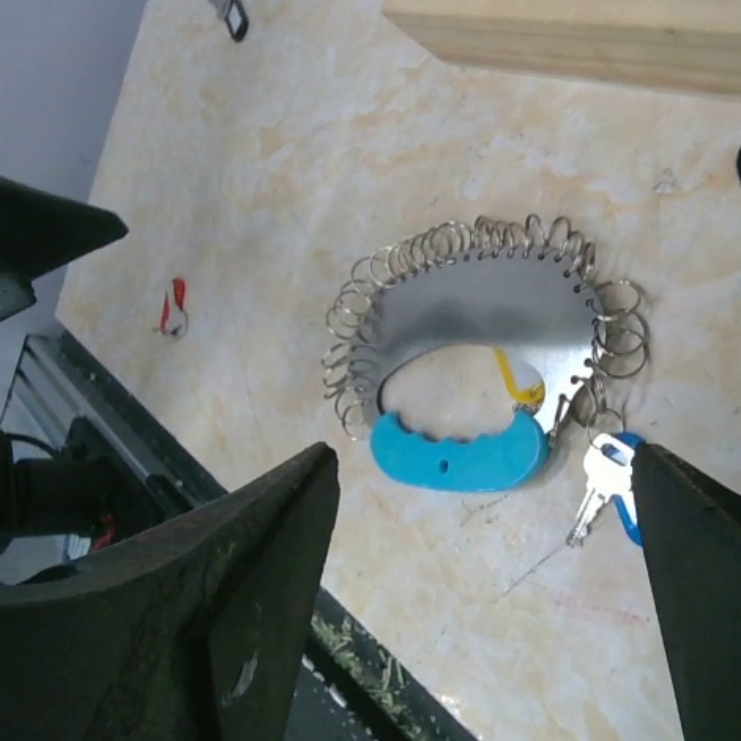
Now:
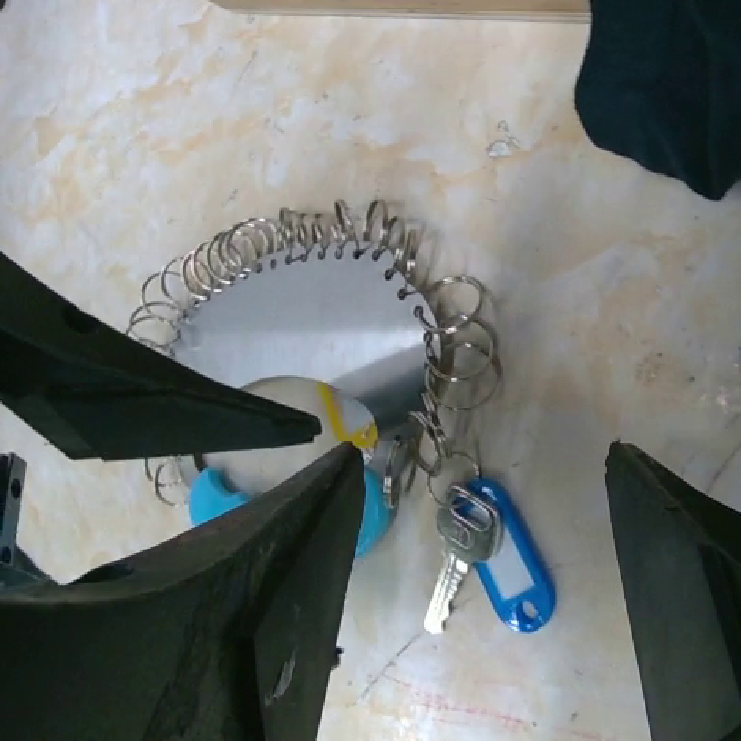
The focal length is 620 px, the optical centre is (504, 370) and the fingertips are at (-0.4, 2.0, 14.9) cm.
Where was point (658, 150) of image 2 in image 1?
out of view
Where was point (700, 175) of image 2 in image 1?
out of view
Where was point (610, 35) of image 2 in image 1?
out of view
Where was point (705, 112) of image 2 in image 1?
out of view
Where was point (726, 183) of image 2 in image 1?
out of view
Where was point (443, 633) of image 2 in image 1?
[579, 548]
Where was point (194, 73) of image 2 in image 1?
[408, 106]
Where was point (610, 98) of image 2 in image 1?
out of view
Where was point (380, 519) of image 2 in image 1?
[538, 459]
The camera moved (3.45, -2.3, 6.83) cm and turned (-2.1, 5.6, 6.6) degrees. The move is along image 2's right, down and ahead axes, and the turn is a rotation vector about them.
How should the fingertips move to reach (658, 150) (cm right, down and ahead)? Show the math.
Match in image 1: out of view, so can't triangulate
Depth ≈ 14.9 cm
Right of the camera = (x - centre x) × depth / focal length = (658 - 504) × 14.9 / 620 = 3.7 cm
Down from the camera = (y - centre y) × depth / focal length = (150 - 370) × 14.9 / 620 = -5.3 cm
From the fingertips = (right, down, depth) - fingertips = (3.7, -5.3, 14.9) - (-0.4, 2.0, 14.9) = (4.1, -7.3, 0.0) cm
Would closing now pinch that exact spot? no
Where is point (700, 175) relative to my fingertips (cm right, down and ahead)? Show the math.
Match in image 1: out of view, so can't triangulate
Depth ≈ 13.9 cm
Right of the camera = (x - centre x) × depth / focal length = (700 - 504) × 13.9 / 620 = 4.4 cm
Down from the camera = (y - centre y) × depth / focal length = (175 - 370) × 13.9 / 620 = -4.4 cm
From the fingertips = (right, down, depth) - fingertips = (4.4, -4.4, 13.9) - (-0.4, 2.0, 14.9) = (4.8, -6.4, -1.0) cm
Would closing now pinch that exact spot? no
